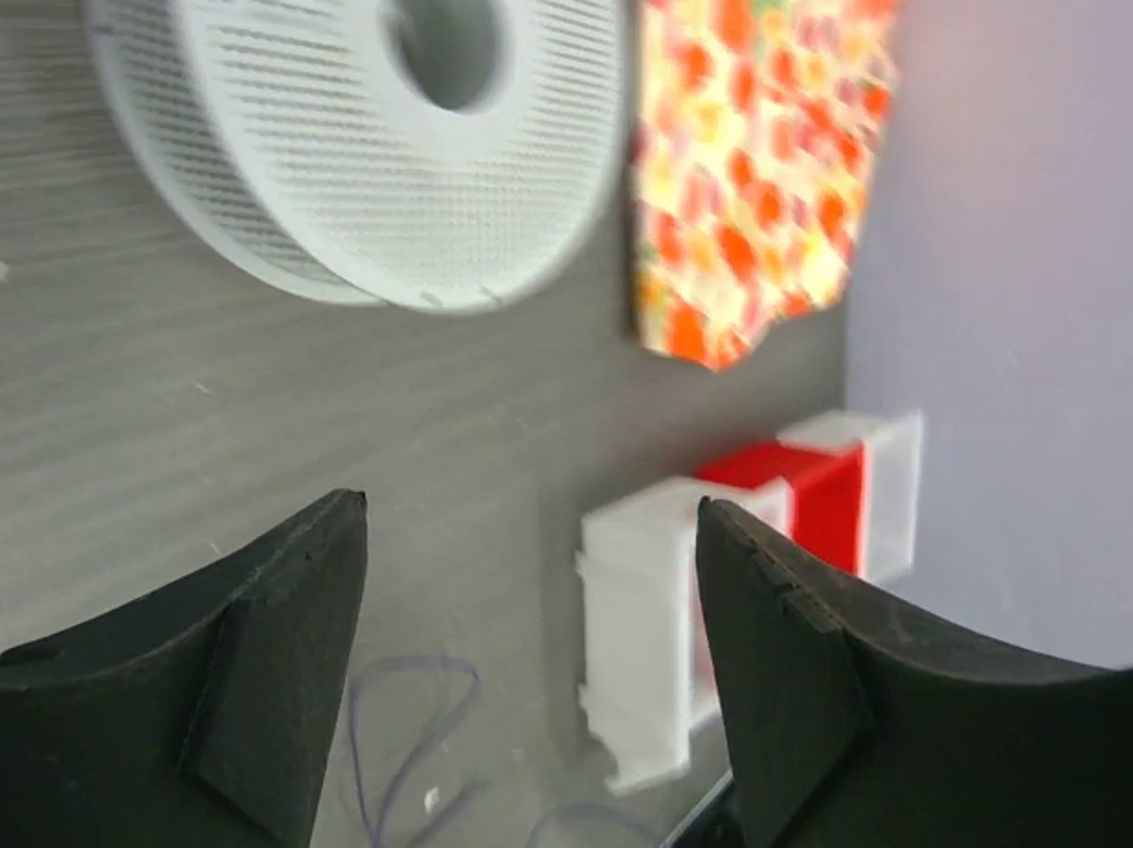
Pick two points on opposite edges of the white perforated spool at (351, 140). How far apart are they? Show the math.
Actual span ≈ 19.8 cm
Edge pixels: (127, 140), (625, 140)
Span in pixels = 625 − 127 = 498 px
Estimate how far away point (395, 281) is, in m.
0.278
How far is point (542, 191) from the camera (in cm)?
32.2
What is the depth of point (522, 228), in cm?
31.7
